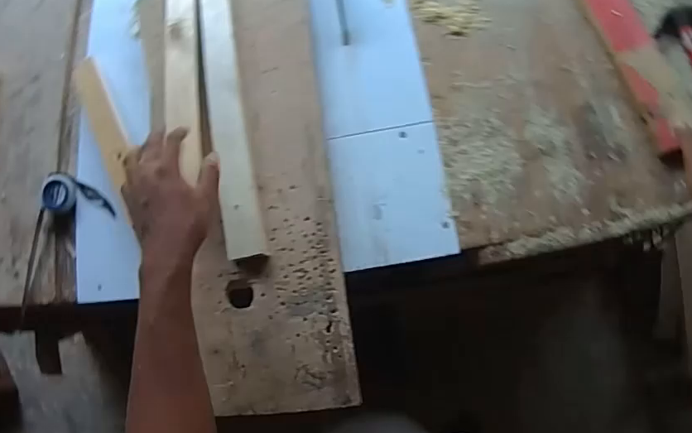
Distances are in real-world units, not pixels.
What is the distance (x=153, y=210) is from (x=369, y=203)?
0.25 metres

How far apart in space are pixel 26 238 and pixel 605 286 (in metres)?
1.28

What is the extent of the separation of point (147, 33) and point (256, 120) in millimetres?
210

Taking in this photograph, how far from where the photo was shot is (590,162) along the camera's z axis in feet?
1.86

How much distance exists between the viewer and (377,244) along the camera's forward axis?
58.0 centimetres

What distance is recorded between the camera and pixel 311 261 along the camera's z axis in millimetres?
567

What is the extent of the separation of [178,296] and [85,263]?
27.3 centimetres

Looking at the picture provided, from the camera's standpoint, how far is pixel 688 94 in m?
0.57

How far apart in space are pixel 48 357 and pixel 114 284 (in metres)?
0.67

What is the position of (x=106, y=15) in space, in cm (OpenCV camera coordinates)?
(-38.0, -30.6, 70.4)

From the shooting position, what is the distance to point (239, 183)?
572 mm

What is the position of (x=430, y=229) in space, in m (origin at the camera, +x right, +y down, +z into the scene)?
(0.095, 0.016, 0.574)

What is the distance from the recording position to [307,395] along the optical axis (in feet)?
1.74

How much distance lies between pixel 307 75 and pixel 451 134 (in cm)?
19.1

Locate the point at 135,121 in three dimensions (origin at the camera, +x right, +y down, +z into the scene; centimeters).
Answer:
(-28.3, -12.2, 64.5)

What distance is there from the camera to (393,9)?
641 mm

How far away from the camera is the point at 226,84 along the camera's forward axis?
606 millimetres

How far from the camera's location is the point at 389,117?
60.5 centimetres
